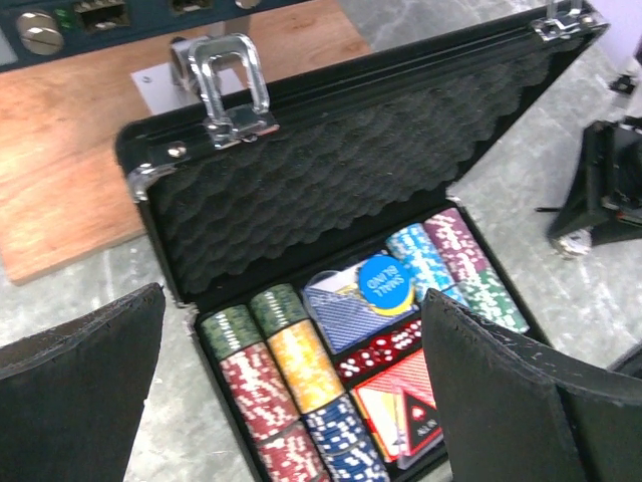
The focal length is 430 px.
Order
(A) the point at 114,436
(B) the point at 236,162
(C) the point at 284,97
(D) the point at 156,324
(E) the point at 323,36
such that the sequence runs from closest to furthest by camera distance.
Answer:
(A) the point at 114,436 < (D) the point at 156,324 < (C) the point at 284,97 < (B) the point at 236,162 < (E) the point at 323,36

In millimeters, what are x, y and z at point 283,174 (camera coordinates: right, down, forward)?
(-22, -39, 253)

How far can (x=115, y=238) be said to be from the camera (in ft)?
1.260

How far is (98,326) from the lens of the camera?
0.100 metres

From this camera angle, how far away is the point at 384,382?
0.377 metres

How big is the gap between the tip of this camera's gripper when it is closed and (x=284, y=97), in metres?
0.090

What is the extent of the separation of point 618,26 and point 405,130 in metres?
0.598

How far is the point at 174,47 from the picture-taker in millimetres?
391

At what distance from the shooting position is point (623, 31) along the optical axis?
655 millimetres

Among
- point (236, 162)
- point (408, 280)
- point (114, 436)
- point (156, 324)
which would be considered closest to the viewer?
point (114, 436)

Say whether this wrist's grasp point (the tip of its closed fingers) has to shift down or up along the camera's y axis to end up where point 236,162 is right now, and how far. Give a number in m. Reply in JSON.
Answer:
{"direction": "up", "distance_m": 0.058}

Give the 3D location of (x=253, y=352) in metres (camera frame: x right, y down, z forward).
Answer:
(-0.054, 0.089, 0.343)

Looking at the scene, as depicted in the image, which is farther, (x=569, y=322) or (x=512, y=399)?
(x=569, y=322)

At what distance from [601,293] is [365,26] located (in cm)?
43.0

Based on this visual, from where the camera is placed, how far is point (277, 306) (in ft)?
1.186

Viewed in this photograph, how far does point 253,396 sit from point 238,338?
46mm

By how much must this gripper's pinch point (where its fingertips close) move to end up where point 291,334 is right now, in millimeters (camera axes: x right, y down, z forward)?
(-15, 59, 207)

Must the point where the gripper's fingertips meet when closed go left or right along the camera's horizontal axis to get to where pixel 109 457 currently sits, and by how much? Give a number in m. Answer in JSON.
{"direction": "left", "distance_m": 0.043}

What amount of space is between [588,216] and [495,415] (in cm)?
40.6

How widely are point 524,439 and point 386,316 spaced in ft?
1.050

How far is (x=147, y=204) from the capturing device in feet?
0.616

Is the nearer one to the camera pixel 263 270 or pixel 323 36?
pixel 263 270

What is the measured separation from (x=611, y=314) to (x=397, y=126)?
0.386 meters

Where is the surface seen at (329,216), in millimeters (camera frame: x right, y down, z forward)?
(7, -21, 370)

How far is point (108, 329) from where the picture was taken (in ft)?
0.340

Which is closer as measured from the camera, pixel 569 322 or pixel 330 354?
pixel 330 354

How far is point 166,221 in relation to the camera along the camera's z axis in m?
0.228
